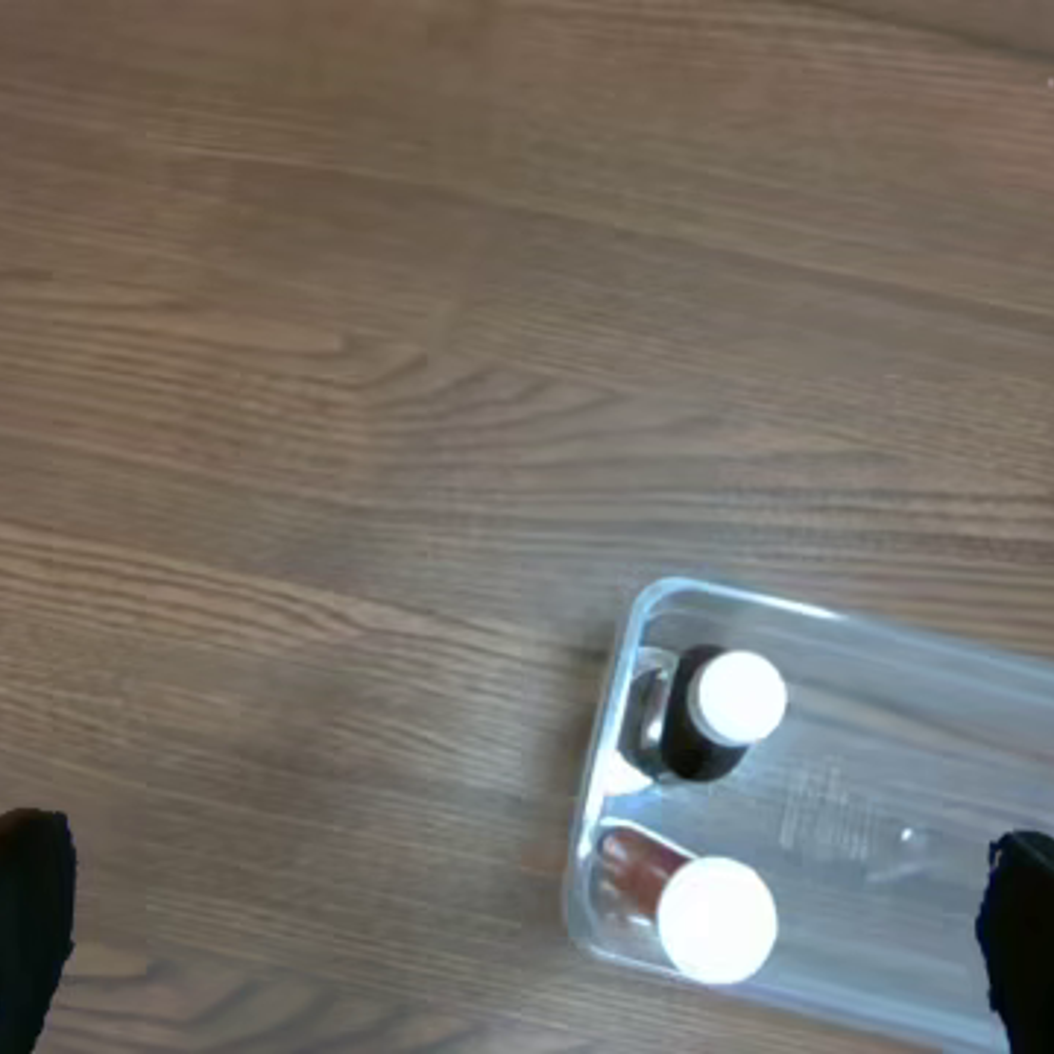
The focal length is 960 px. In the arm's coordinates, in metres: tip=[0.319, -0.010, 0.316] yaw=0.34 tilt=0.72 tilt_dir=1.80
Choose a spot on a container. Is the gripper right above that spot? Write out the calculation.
Container: at (947, 742)
Where the gripper would land: (448, 804)
Offset right in the picture ≈ 0.224 m
Offset up in the picture ≈ 0.028 m
Picture right, in the arm's axes = (cos(yaw), sin(yaw)) = (cos(0.34), sin(0.34)) = (0.943, 0.333)
Picture up, in the arm's axes = (-sin(yaw), cos(yaw)) = (-0.333, 0.943)
Move = offset right * picture right + offset up * picture up = 0.224 * (0.943, 0.333) + 0.028 * (-0.333, 0.943) = (0.202, 0.101) m
Goal = tip + move = (0.319, -0.010) + (0.202, 0.101) = (0.521, 0.091) m
Length of the move = sqrt(0.202^2 + 0.101^2) = 0.226 m
Lined up (within 0.02 m)? 0.226 >= 0.02, so no
